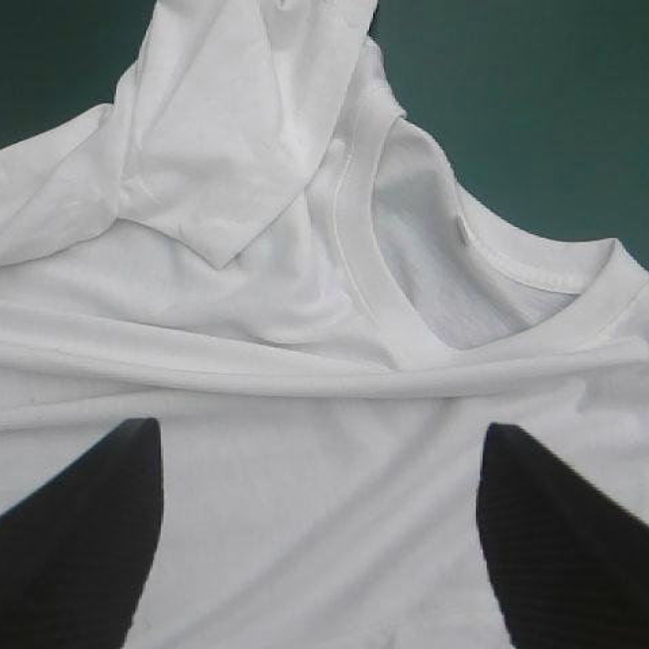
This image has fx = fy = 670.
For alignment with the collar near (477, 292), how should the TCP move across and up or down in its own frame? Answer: right 8.1 centimetres; down 4.7 centimetres
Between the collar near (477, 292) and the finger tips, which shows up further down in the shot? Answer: the finger tips
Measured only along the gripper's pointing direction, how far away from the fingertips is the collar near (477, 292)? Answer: 21.5 centimetres
